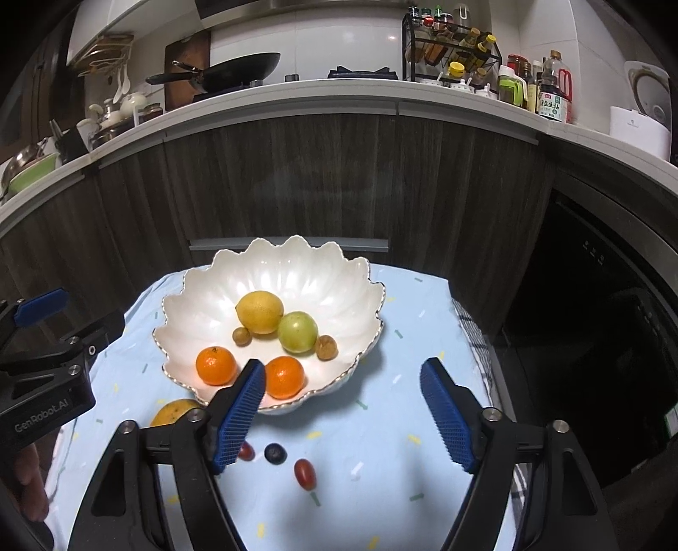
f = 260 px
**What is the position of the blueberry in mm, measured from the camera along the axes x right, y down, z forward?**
(-64, 152, 208)

